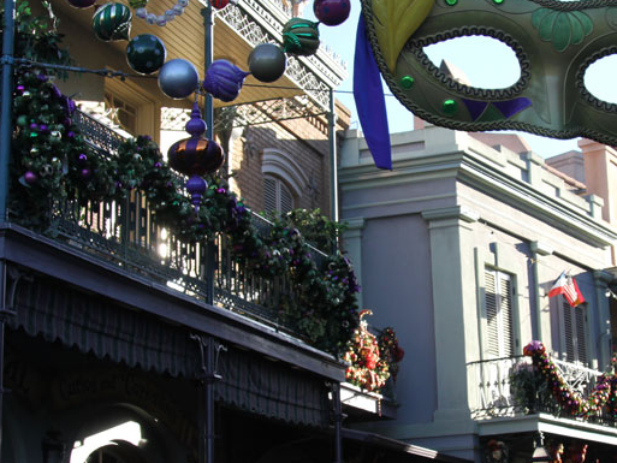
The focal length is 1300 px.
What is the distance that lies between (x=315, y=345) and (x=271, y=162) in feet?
14.2

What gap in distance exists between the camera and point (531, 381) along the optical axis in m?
19.5

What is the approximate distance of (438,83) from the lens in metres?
8.15

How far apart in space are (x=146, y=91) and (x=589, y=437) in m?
9.28

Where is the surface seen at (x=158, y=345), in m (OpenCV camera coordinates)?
(-1.29, 0.98, 11.36)

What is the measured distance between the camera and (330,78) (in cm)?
1633

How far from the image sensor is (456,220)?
1974 centimetres

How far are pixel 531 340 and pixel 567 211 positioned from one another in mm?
2899

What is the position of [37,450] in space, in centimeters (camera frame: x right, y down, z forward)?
(-238, 194, 1180)

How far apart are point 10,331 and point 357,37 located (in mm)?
4569

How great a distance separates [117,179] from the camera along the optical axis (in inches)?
438

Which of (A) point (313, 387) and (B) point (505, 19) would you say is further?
(A) point (313, 387)

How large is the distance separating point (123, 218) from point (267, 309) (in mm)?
2804

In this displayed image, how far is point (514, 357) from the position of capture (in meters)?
18.6

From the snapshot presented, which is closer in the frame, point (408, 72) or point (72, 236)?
point (408, 72)

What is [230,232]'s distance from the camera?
13.0 meters

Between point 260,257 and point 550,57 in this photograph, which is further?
point 260,257

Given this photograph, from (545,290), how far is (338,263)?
830 centimetres

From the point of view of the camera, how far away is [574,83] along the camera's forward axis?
26.9ft

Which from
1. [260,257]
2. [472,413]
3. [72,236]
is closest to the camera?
[72,236]

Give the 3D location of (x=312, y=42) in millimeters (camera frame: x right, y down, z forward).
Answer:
(25, -1273, 8783)

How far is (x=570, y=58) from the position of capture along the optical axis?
8.19 metres

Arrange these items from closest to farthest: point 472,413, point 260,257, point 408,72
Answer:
point 408,72 → point 260,257 → point 472,413
